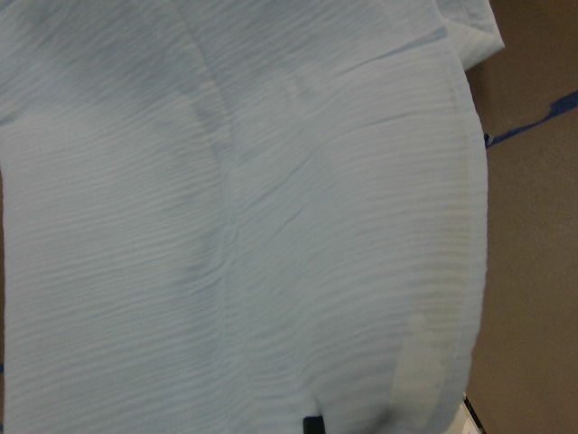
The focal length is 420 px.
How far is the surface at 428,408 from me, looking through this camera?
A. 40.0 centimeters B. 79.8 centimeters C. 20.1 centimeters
C
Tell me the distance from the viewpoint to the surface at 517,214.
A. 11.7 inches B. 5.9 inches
A
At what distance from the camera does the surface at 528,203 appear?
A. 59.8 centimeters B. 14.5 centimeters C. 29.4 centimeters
C
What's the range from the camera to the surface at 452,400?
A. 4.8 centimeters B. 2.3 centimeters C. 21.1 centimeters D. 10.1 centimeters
C
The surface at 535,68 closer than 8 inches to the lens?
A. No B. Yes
A
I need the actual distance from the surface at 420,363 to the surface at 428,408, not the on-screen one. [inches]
0.8 inches
